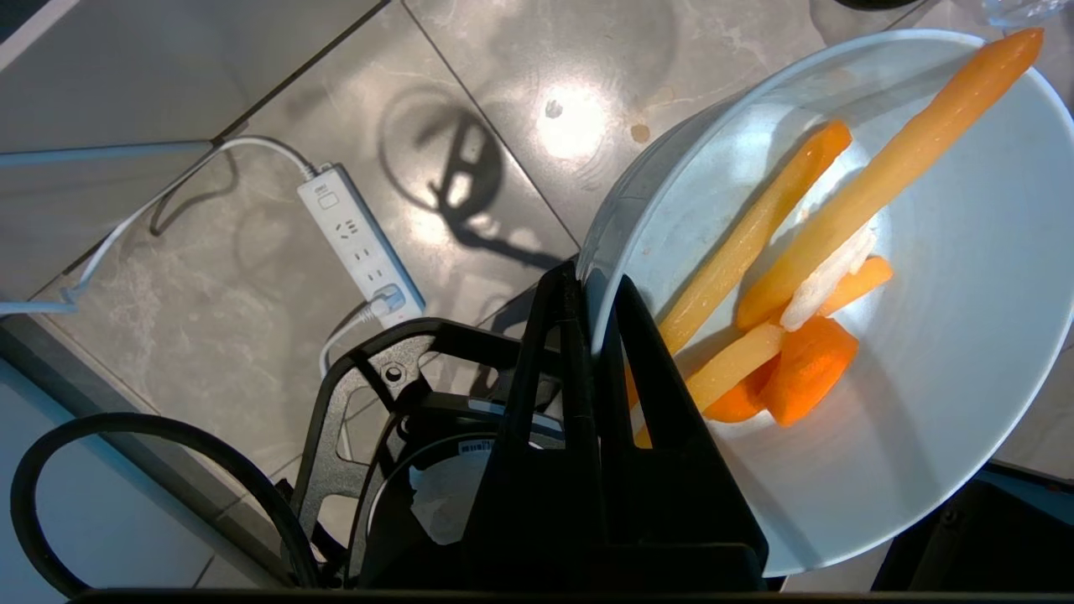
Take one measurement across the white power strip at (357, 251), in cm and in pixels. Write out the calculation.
Real size ≈ 6.0 cm
Edges: (341, 262), (383, 235)
Apparent size = √((383 − 341)² + (262 − 235)²) = 50 px
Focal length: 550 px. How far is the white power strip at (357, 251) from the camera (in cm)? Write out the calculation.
Distance from the camera = focal length × real size / apparent size = 550 × 6.0 / 50 = 66.0 cm
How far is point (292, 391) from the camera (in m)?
0.747
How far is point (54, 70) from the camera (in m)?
0.286
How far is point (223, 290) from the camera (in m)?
0.692
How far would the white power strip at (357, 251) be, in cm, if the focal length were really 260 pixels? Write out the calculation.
Distance from the camera = focal length × real size / apparent size = 260 × 6.0 / 50 = 31.2 cm
